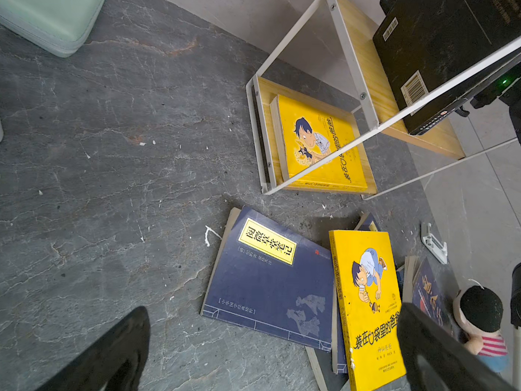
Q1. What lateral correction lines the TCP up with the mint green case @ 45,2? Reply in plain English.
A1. 23.7 centimetres left.

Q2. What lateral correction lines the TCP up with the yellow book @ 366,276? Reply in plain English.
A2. 15.7 centimetres right.

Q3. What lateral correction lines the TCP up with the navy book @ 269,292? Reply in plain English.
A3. 0.5 centimetres left.

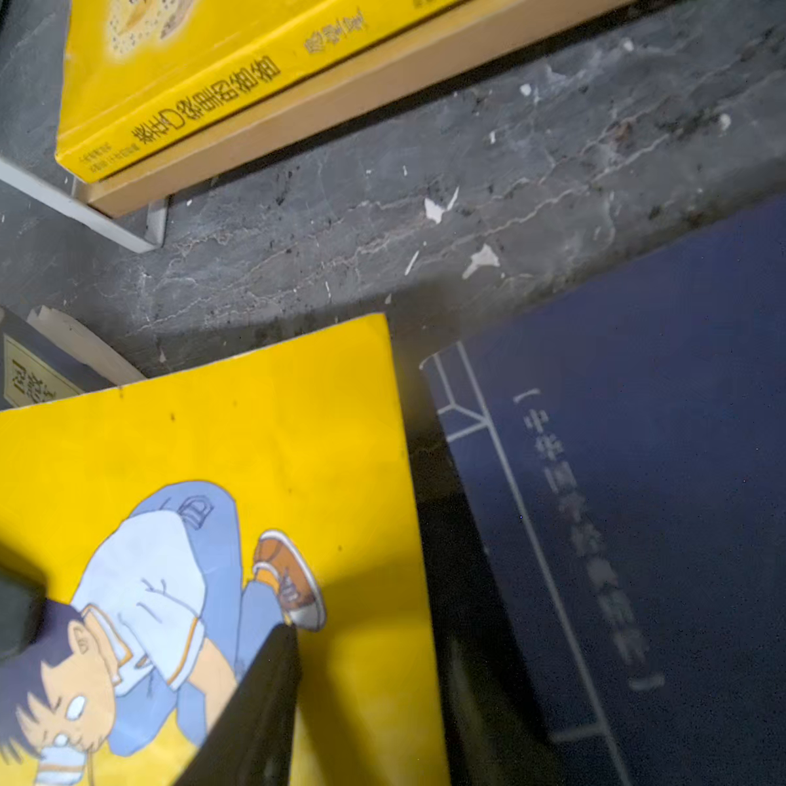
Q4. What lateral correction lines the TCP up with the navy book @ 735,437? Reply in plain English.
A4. 6.1 centimetres right.

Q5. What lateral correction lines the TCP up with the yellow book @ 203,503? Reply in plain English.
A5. 3.9 centimetres left.

